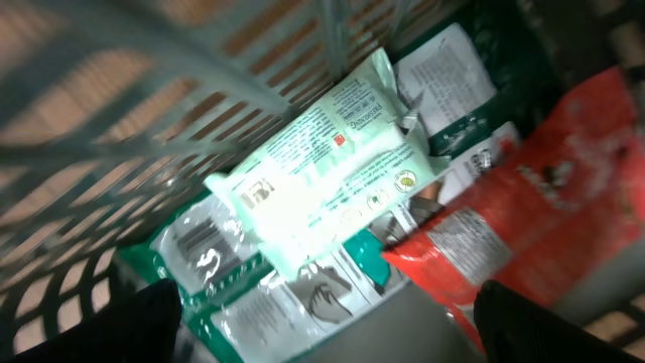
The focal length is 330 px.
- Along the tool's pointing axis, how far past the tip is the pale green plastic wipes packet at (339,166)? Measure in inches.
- 4.1 in.
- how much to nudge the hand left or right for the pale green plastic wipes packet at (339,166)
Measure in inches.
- Right by 0.3 in.
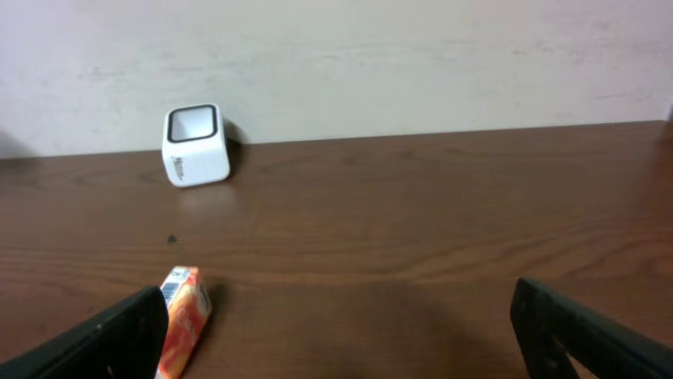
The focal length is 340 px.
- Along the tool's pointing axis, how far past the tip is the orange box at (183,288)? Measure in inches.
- 5.1 in.
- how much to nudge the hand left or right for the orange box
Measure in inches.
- Left by 4.5 in.
